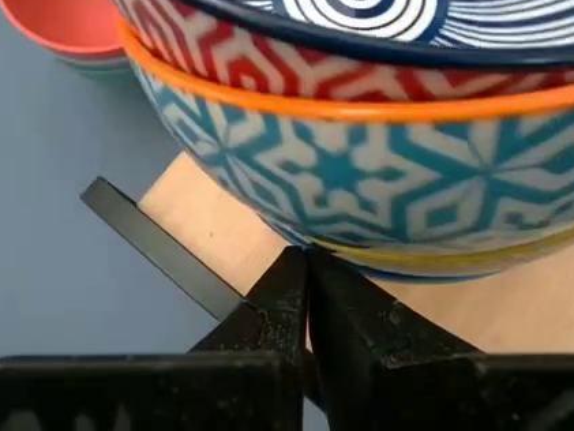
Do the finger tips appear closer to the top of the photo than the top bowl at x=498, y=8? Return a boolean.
false
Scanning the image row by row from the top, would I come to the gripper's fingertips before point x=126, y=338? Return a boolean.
true
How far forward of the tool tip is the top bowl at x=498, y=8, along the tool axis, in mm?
49 mm
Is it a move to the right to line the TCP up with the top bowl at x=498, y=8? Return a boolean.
true
